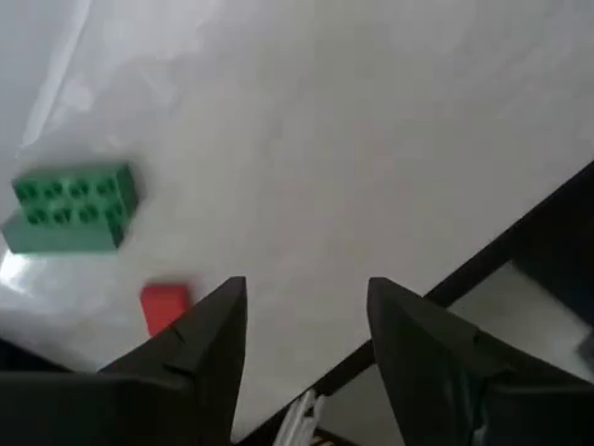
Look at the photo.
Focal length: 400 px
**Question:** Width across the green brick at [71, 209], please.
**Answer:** ~6.9 centimetres

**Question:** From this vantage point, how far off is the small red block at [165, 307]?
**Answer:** ~29.2 centimetres

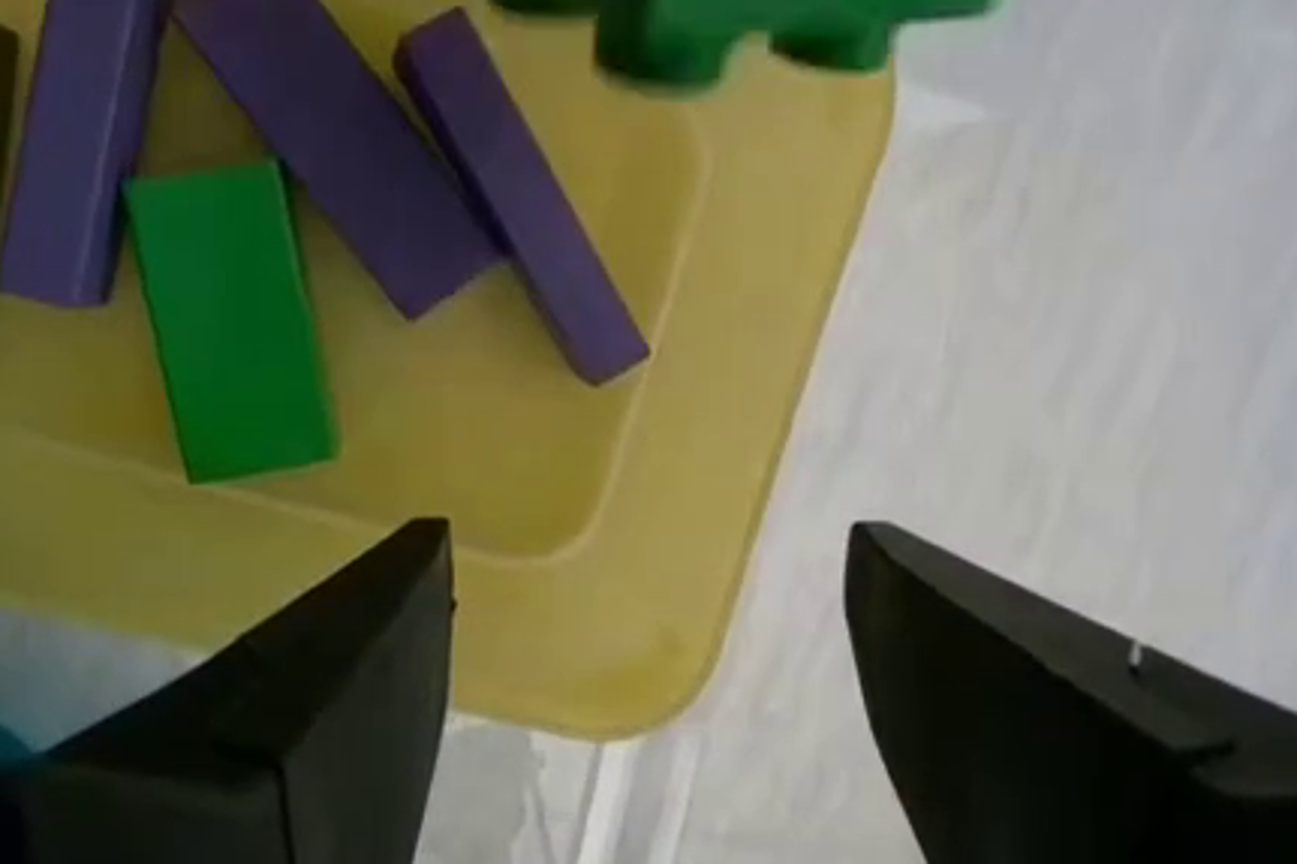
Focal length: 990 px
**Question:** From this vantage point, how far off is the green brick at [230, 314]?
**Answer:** ~18.8 centimetres

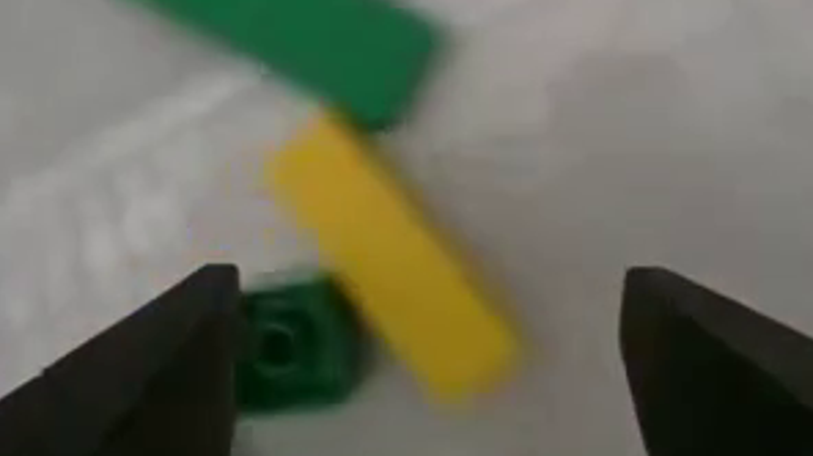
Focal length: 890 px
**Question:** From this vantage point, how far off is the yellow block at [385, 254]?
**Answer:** ~21.6 centimetres

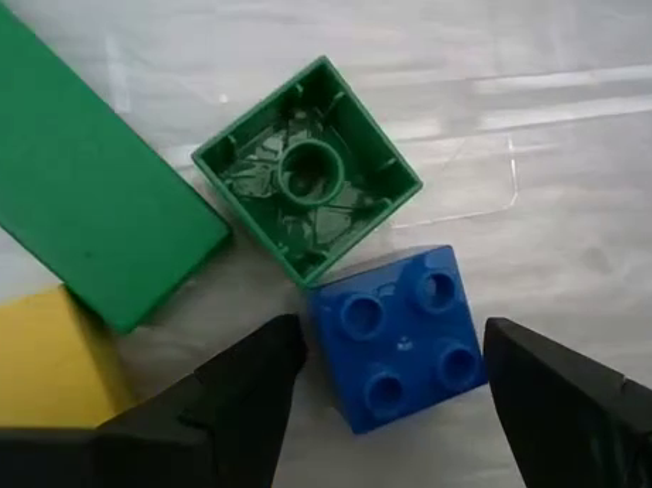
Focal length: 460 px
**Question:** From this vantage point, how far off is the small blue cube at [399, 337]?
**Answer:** ~9.3 centimetres

